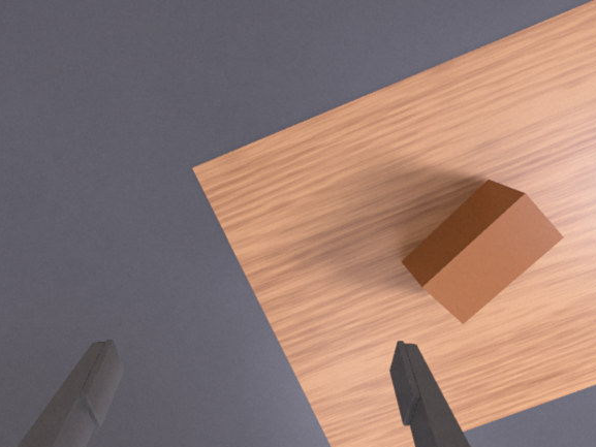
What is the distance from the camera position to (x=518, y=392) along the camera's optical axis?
1.046 feet

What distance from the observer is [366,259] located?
0.267m

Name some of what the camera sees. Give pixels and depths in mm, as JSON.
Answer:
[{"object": "block", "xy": [481, 249], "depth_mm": 229}]

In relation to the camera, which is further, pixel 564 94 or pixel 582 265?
pixel 582 265

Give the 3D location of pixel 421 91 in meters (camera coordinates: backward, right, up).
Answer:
(-0.234, 0.075, 0.081)

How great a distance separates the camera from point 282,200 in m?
0.249

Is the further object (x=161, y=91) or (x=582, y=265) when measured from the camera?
(x=582, y=265)

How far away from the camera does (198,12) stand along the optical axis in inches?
8.32

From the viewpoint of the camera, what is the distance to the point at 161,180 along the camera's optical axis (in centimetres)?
23.9

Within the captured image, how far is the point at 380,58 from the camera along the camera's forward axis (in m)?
0.227

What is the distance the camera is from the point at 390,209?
25.7 centimetres

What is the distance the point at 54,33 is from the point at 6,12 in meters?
0.024

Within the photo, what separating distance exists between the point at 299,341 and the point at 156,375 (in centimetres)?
11.1

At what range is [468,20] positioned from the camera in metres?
0.224

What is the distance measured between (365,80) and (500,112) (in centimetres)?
9.0

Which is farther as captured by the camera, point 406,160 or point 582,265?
point 582,265

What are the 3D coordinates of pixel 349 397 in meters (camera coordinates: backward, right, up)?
(-0.306, 0.042, -0.142)

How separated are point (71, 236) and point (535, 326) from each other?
345 mm
